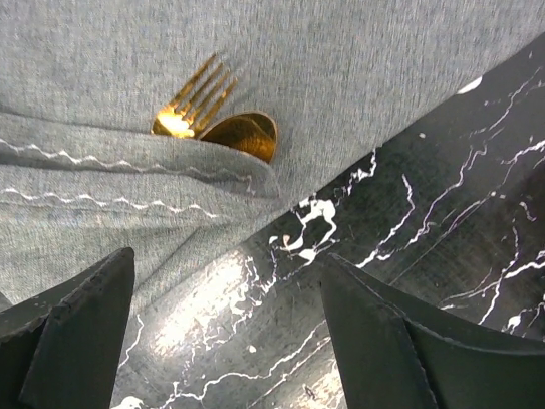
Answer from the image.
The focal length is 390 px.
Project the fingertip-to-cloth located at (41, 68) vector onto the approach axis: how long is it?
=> I'd say 15.0 cm.
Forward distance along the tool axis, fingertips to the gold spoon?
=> Approximately 9.9 cm.
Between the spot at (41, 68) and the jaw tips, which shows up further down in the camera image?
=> The jaw tips are further down in the camera image.
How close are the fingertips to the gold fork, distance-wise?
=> It measures 12.3 cm.
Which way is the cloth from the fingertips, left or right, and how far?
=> For the cloth: 11.7 cm left.
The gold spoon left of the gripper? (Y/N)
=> N
